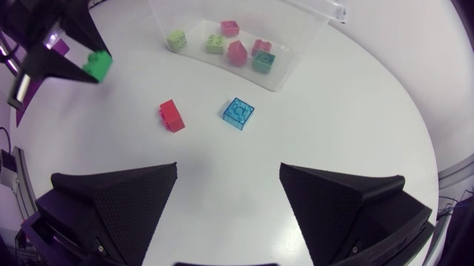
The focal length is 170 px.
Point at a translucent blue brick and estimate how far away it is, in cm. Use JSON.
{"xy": [239, 111], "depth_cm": 22.6}
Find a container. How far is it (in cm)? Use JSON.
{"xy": [204, 25], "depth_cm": 20.1}
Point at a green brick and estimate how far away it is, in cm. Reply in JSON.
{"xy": [216, 41], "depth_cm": 22.1}
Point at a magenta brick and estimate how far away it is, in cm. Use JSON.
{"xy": [235, 52], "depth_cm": 22.5}
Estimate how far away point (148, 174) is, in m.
0.069
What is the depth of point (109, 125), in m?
0.224
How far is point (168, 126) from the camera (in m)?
0.213
